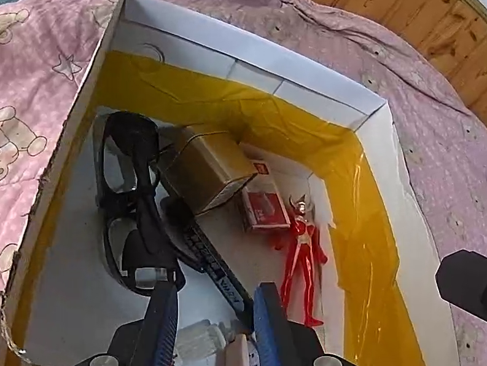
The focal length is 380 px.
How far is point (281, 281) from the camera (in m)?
0.293
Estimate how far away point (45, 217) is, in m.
0.160
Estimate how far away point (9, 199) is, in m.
0.241
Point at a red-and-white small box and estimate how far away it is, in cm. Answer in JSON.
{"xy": [263, 206], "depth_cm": 30.4}
